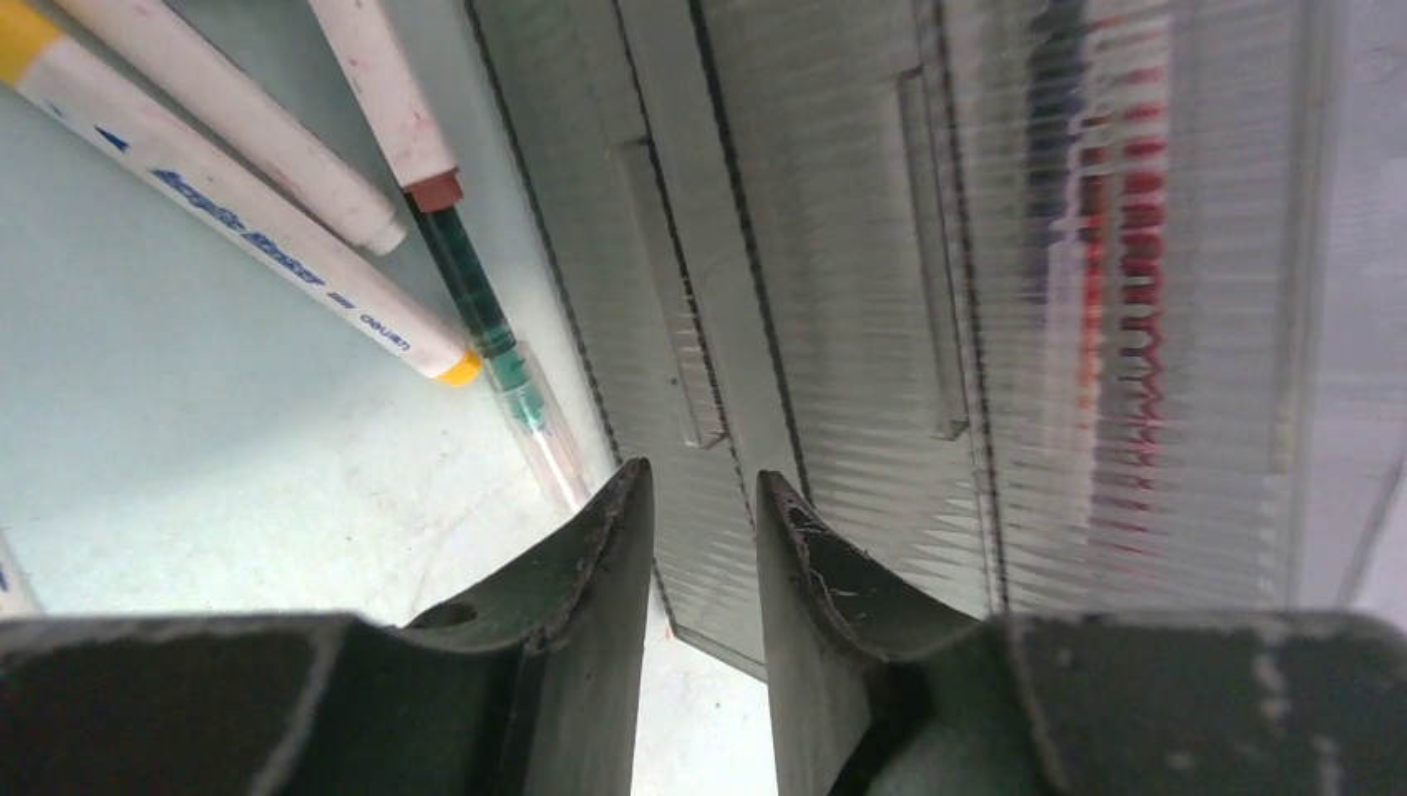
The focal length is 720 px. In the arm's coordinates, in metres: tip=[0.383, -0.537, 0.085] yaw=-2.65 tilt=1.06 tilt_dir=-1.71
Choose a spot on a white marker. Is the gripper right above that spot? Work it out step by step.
White marker: pixel (334, 198)
Going straight down, the gripper lands at: (537, 453)
Offset right in the image ≈ -0.052 m
Offset up in the image ≈ 0.059 m
Image right, in the arm's axes = (cos(yaw), sin(yaw)) = (cos(-2.65), sin(-2.65)) = (-0.882, -0.472)
Image up, in the arm's axes = (-sin(yaw), cos(yaw)) = (0.472, -0.882)
Move = offset right × image right + offset up × image up = -0.052 × (-0.882, -0.472) + 0.059 × (0.472, -0.882) = (0.074, -0.027) m
Goal = tip + move = (0.383, -0.537) + (0.074, -0.027) = (0.457, -0.564) m
Distance to move = √(0.074² + (-0.027)²) = 0.079 m
Lined up (within 0.02 m)? 0.079 ≥ 0.02, so no
